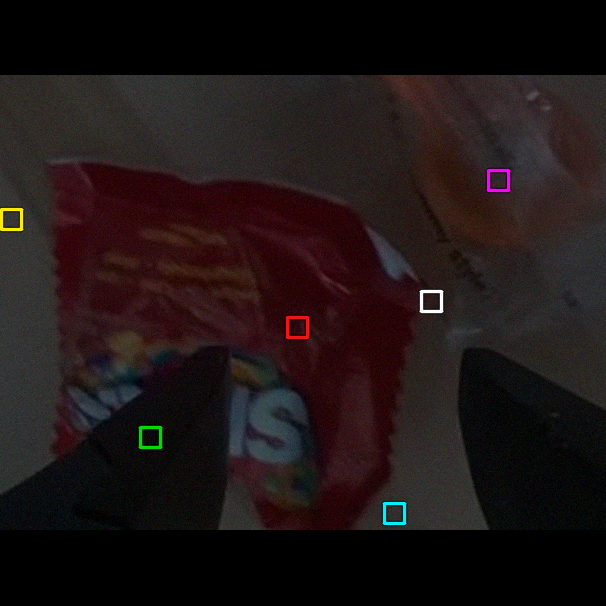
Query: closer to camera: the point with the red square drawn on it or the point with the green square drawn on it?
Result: Going with the point with the green square drawn on it.
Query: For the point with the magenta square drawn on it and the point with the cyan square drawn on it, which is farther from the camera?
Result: My answer is the point with the cyan square drawn on it.
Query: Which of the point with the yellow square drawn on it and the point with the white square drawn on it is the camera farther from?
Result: The point with the yellow square drawn on it is further away.
